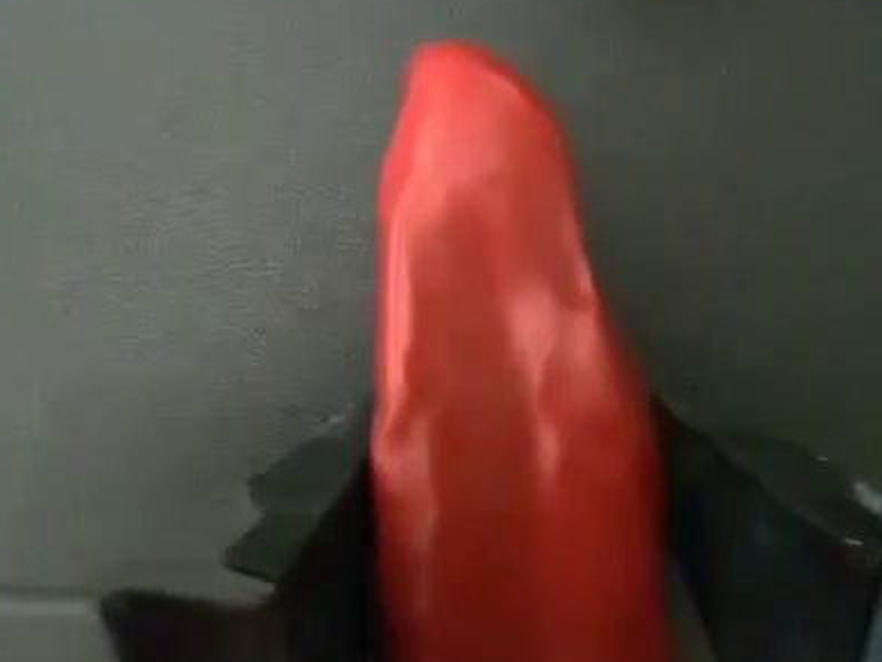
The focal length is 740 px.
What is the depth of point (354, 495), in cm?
7.9
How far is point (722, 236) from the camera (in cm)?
11.1
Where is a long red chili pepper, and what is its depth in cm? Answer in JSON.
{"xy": [515, 452], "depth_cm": 8.1}
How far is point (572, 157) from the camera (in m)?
0.110
